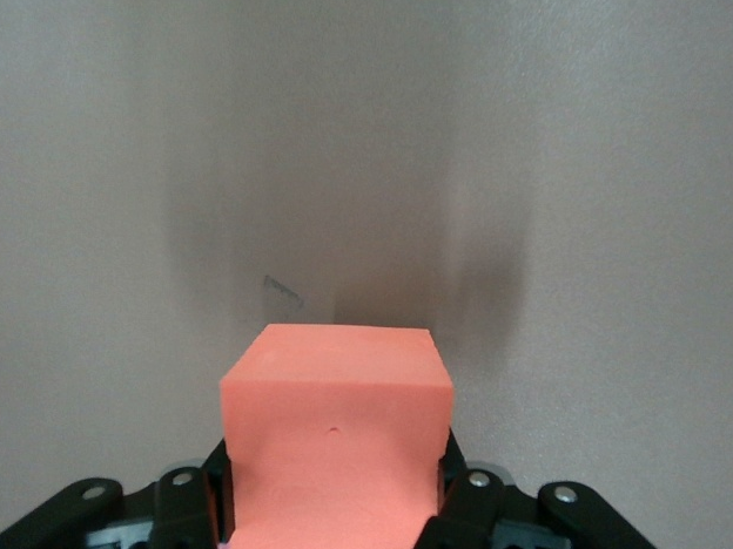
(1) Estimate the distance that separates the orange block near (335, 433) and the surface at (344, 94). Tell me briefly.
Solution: That's roughly 5.0 in.
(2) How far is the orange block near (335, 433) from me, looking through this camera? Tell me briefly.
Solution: Maybe 4.7 in.
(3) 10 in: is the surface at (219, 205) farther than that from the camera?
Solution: No
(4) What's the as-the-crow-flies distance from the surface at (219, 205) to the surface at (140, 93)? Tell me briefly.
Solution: roughly 2.4 in
